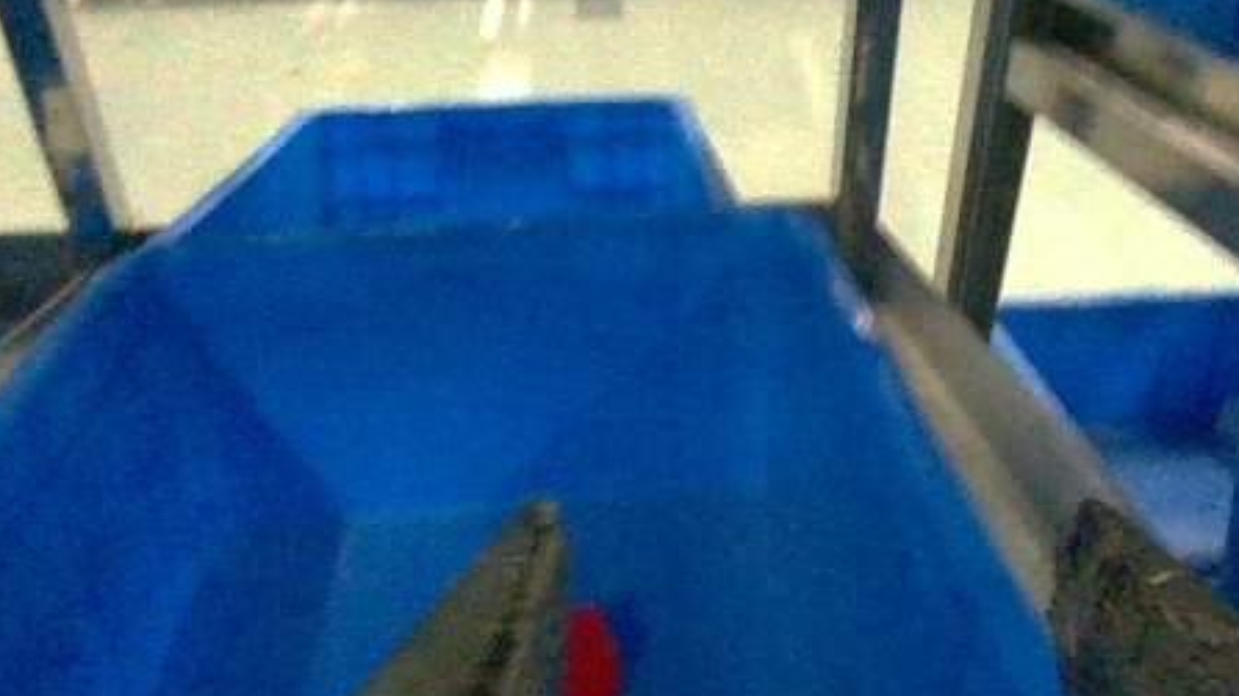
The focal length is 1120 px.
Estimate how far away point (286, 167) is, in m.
0.834
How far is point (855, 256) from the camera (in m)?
0.910
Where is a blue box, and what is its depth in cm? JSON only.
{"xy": [564, 156], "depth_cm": 97.1}
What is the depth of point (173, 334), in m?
0.529
